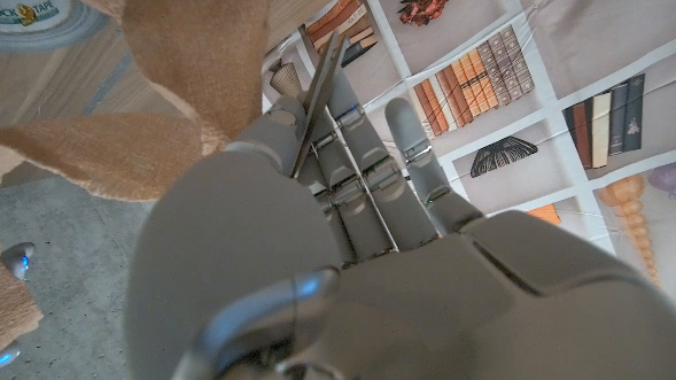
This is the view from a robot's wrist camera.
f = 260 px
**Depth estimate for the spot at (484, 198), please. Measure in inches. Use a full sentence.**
The distance between the lens and the spot at (484, 198) is 19.7 inches.

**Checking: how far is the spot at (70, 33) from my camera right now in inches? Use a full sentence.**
From the viewpoint of this photo, the spot at (70, 33) is 9.9 inches away.

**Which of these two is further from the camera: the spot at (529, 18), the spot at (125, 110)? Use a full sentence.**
Of the spot at (529, 18) and the spot at (125, 110), the more remote from the camera is the spot at (125, 110).

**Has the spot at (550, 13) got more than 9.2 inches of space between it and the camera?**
yes

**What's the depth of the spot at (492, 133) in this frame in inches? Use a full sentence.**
Judging by eye, the spot at (492, 133) is 18.3 inches from the camera.

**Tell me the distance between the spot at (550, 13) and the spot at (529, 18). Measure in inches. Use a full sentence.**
The spot at (550, 13) and the spot at (529, 18) sit about 1.0 inches from each other.

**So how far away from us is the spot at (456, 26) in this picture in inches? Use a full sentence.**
From where the picture was taken, the spot at (456, 26) is about 17.3 inches away.

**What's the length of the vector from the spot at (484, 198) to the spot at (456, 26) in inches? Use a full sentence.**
The spot at (484, 198) and the spot at (456, 26) sit about 11.6 inches from each other.

